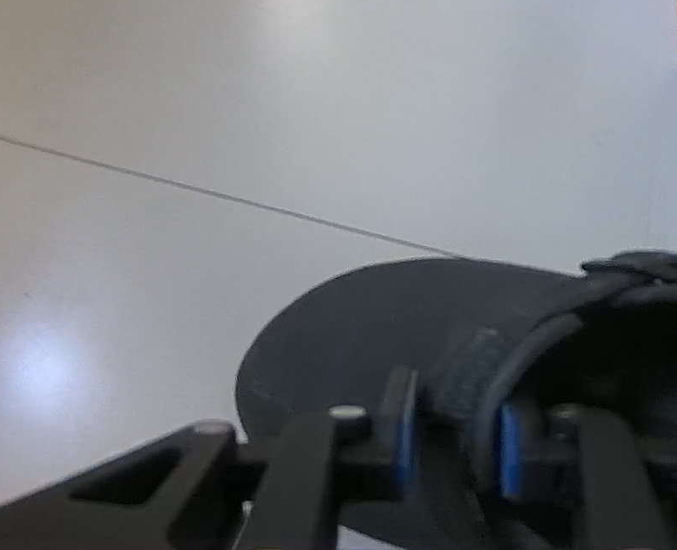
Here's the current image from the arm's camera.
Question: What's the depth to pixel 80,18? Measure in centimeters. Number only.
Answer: 44.7

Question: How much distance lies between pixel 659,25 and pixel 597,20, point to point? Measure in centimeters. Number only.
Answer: 5.9

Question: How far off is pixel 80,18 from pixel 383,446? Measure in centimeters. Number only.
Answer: 47.1

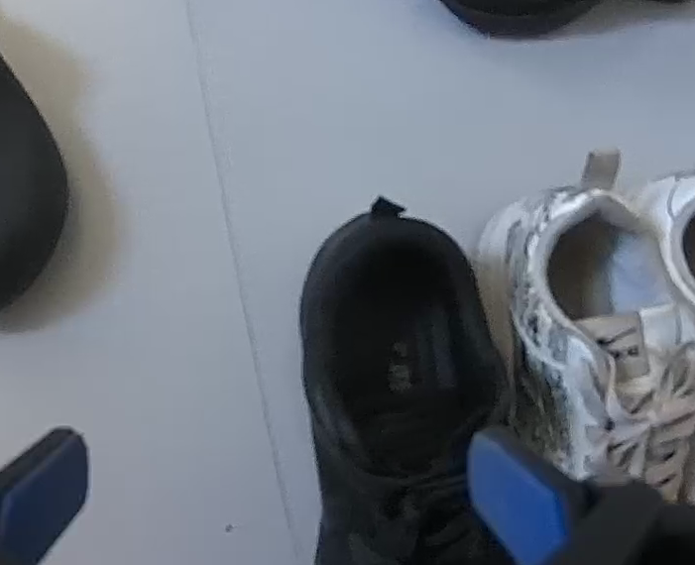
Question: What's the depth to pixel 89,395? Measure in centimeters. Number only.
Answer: 43.0

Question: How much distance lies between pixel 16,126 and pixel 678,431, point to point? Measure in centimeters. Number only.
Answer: 41.8

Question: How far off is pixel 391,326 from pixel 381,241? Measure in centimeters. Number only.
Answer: 4.4

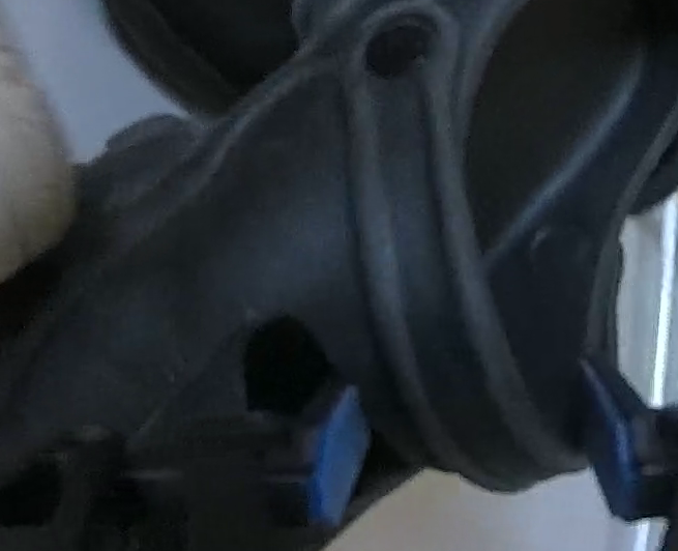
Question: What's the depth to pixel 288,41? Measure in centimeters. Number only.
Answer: 23.8

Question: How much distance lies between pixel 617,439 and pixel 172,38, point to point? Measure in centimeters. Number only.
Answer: 19.3

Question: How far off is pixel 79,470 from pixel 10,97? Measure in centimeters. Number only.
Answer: 8.1

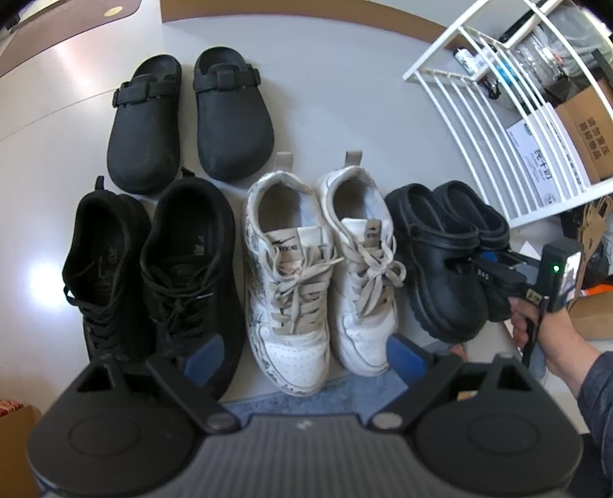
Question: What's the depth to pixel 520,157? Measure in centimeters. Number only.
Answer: 61.2

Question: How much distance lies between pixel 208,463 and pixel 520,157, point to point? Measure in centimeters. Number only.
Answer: 95.3

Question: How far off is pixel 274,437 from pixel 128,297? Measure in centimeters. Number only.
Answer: 26.7

